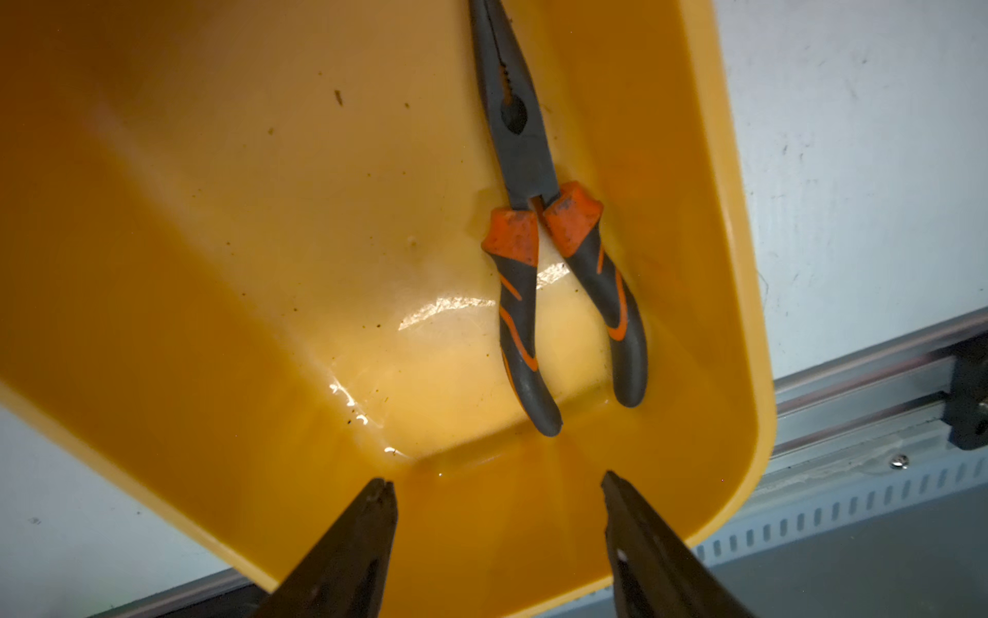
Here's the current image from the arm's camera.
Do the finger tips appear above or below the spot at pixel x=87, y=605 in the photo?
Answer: above
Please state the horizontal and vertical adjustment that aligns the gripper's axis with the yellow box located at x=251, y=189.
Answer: 8.6 cm to the left, 6.7 cm up
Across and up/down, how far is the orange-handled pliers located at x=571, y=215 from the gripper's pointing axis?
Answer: 2.6 cm to the right, 6.1 cm up
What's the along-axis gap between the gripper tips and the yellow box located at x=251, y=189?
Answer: roughly 6.4 cm
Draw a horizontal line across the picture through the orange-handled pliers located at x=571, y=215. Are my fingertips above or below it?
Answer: below
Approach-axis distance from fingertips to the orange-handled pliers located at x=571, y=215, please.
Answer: roughly 5.4 cm
